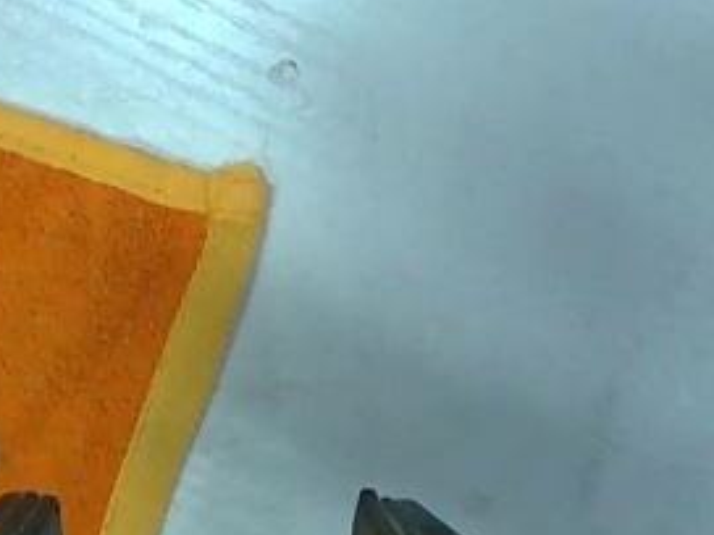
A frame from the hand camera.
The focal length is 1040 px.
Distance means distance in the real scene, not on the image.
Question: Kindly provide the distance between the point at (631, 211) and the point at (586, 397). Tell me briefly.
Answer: Close to 3.3 cm.

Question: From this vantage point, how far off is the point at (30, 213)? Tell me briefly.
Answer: Depth: 18.4 cm.

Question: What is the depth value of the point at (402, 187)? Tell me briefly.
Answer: That's 18.3 cm.

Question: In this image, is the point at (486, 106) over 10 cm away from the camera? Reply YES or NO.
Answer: YES.

